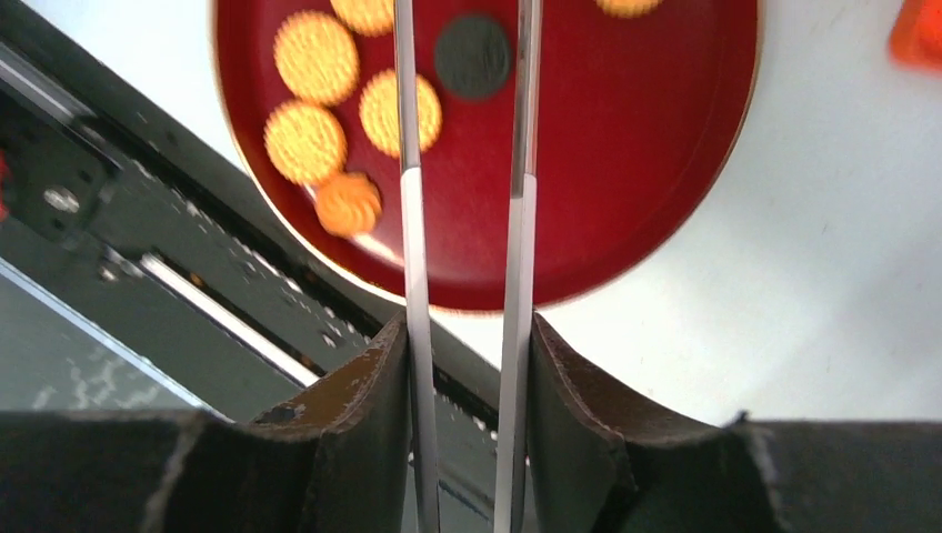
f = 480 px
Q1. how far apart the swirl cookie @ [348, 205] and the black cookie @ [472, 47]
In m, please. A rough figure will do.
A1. 0.12 meters.

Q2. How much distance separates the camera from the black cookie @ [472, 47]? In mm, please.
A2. 272 millimeters.

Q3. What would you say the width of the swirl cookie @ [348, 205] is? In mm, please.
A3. 39 millimeters.

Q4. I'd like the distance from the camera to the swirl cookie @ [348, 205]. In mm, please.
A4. 296 millimeters.

